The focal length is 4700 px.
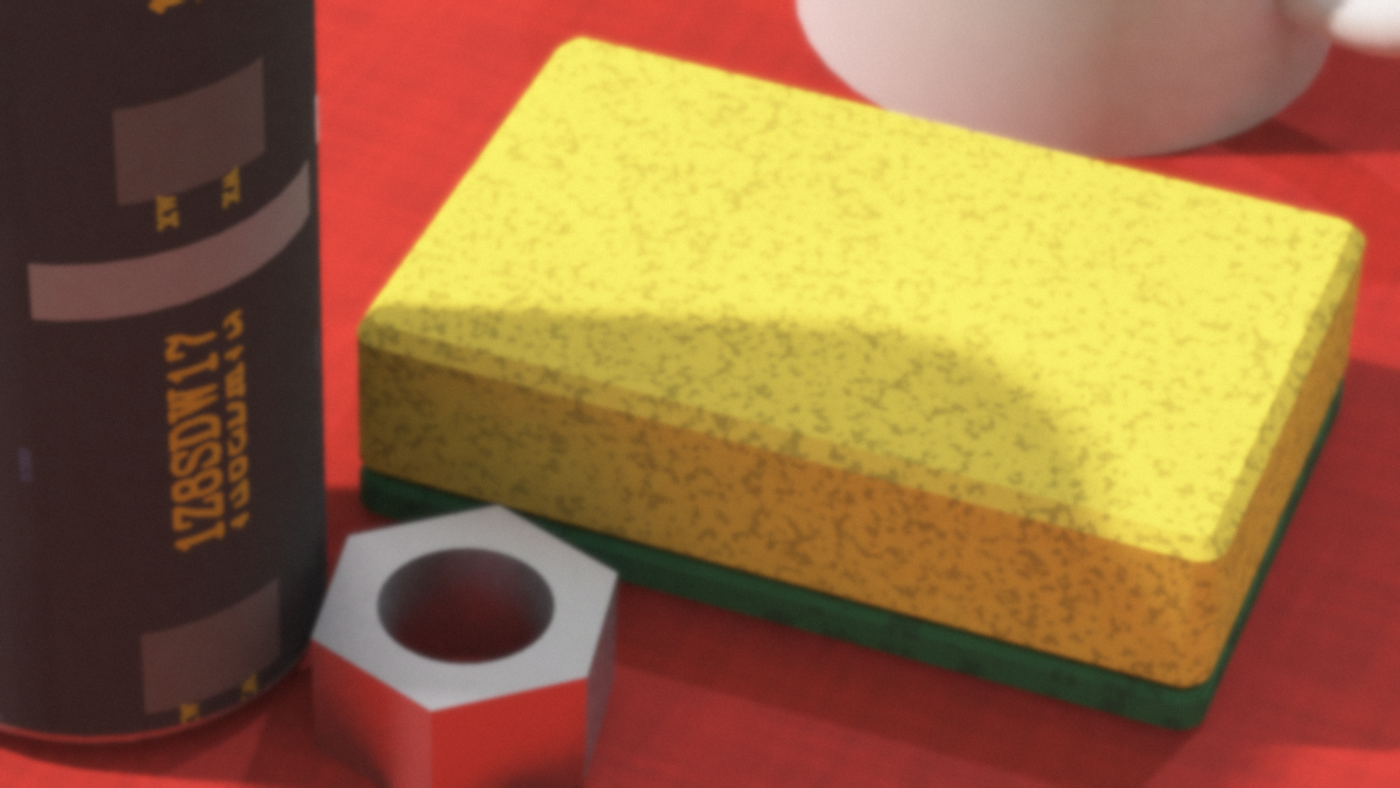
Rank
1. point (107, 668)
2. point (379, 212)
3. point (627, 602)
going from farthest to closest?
1. point (379, 212)
2. point (627, 602)
3. point (107, 668)

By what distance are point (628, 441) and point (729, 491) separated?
0.013 metres

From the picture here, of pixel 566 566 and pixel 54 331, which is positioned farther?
pixel 566 566

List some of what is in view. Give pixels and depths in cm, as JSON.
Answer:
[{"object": "sponge", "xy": [867, 376], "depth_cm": 55.9}]

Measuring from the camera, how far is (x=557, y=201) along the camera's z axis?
0.585 metres

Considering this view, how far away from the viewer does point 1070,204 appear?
588 millimetres

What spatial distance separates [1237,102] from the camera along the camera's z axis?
64.9 centimetres

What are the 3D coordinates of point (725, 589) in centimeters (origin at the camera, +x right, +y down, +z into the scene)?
(0.3, 2.4, 56.6)

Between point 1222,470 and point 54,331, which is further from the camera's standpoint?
point 1222,470

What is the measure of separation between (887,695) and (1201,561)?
0.144ft

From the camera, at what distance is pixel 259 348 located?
0.519 m

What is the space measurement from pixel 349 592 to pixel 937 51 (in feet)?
0.463

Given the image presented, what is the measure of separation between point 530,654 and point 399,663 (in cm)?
1.5

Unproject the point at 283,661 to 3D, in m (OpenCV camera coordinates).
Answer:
(-0.049, 0.031, 0.550)

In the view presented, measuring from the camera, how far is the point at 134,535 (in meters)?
0.523

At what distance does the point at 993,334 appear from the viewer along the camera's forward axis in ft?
1.859

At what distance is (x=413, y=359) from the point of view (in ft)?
1.846

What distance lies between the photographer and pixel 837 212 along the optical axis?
585mm
